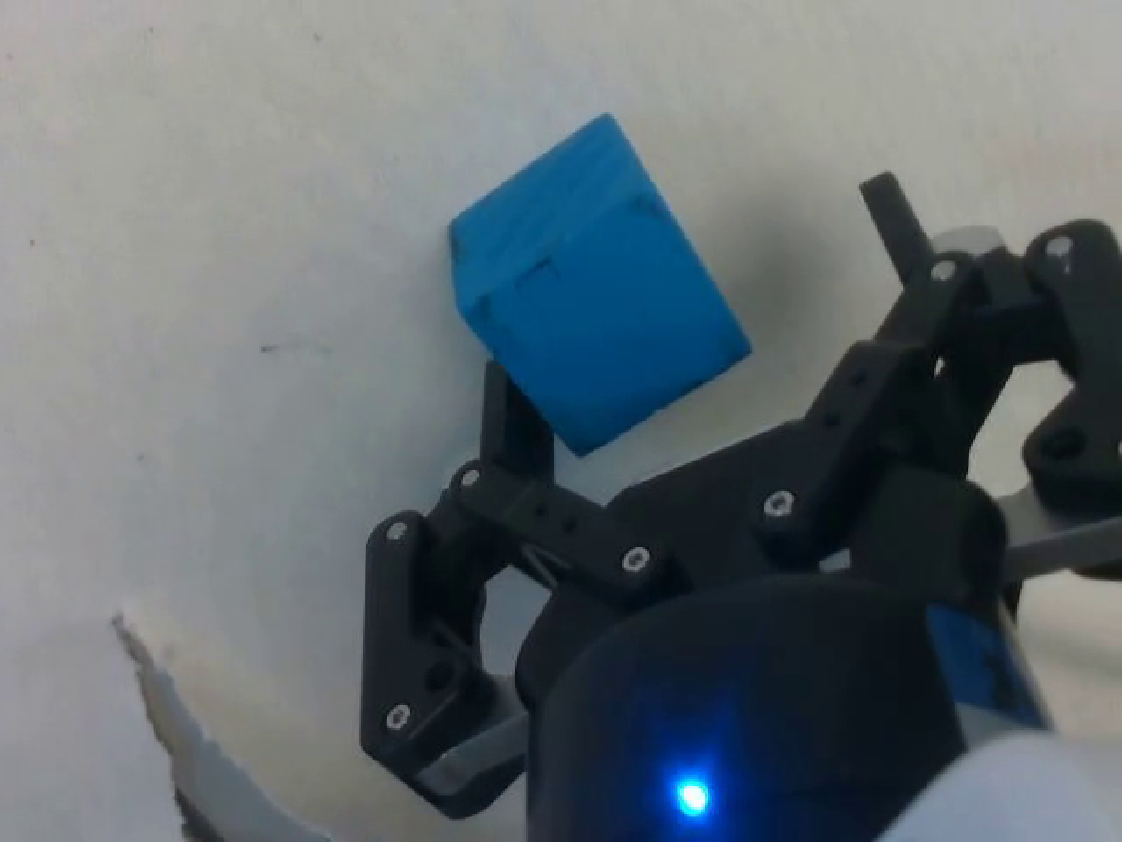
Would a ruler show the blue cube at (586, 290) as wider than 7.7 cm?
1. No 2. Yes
1.
